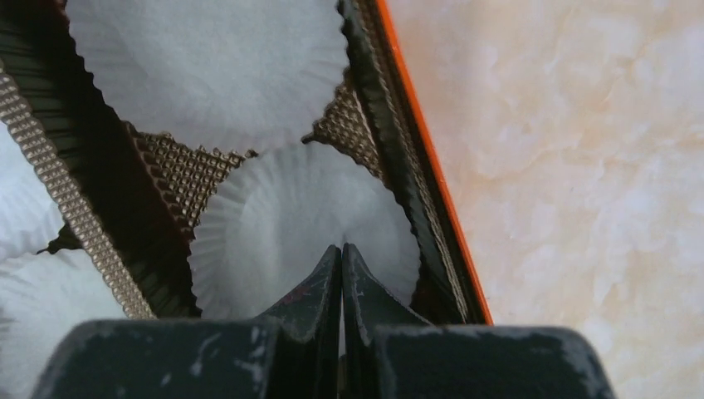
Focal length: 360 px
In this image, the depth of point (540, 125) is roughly 16.0 cm.
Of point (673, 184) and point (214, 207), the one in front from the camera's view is point (214, 207).
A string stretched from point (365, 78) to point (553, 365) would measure 12.7 cm.
